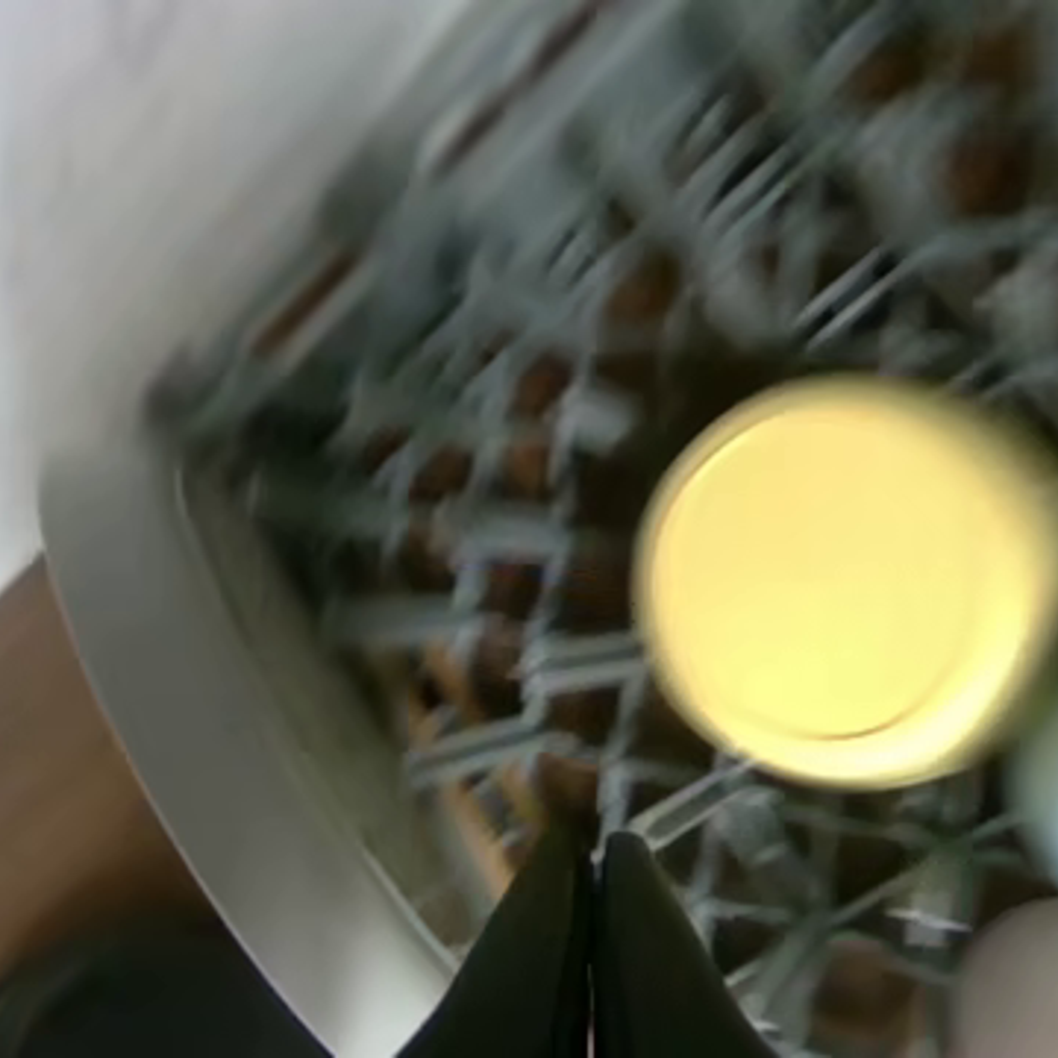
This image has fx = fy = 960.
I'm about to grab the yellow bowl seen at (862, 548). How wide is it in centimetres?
10.3
